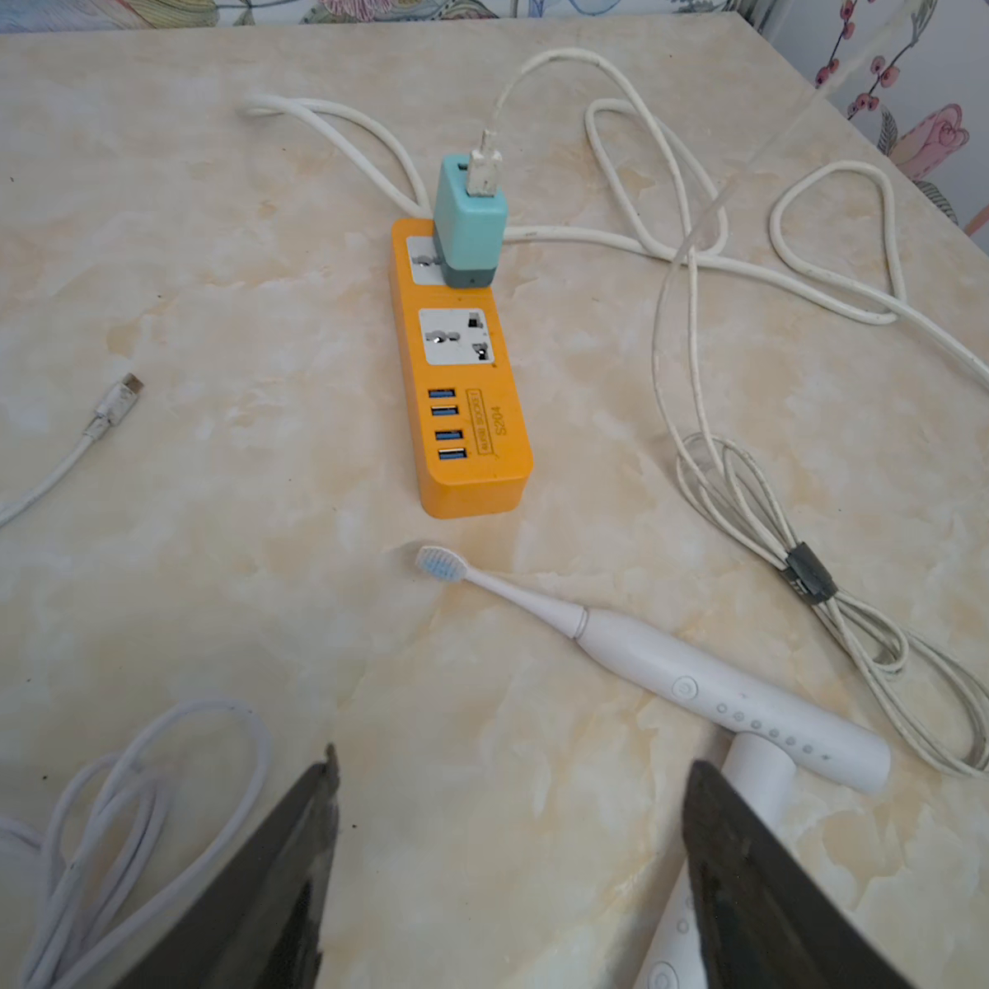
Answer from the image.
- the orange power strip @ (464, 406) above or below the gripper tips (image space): above
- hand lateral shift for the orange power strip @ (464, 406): 2.3 centimeters to the left
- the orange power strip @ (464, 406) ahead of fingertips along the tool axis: 18.3 centimeters
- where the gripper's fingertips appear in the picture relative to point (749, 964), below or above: above
